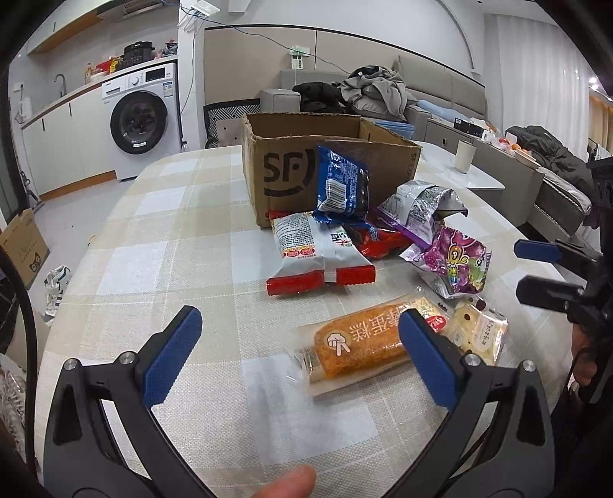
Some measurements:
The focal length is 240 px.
Which sits closer to the camera, the orange cake packet @ (360, 343) or pixel (262, 341), in this frame? Use a full sentence. -> For the orange cake packet @ (360, 343) versus pixel (262, 341), closer to the camera is the orange cake packet @ (360, 343).
Depth of pixel (156, 414) from the viewer (metres)? Use a full sentence. -> Pixel (156, 414) has a depth from the camera of 0.137 m.
Depth of pixel (345, 48) minus depth of pixel (192, 210) (metres)? Use a full sentence. -> Subtracting the depth of pixel (192, 210) from that of pixel (345, 48) gives 1.800 m.
Say which is nearer to the lens: pixel (374, 291) or pixel (243, 233). Use a full sentence. -> Between pixel (374, 291) and pixel (243, 233), the one closer to the camera is pixel (374, 291).
Distance of pixel (345, 48) relative to pixel (192, 210) (metres)? Use a full sentence. -> The distance from pixel (192, 210) to pixel (345, 48) is 3.128 m.
Any idea how far the orange cake packet @ (360, 343) is from pixel (262, 341) (metres)? Use a full sentence. -> The straight-line distance between the orange cake packet @ (360, 343) and pixel (262, 341) is 0.096 m.
depth of pixel (312, 445)
(Unit: metres) Use a full sentence. -> From the viewpoint of this photo, pixel (312, 445) is 0.133 m away.
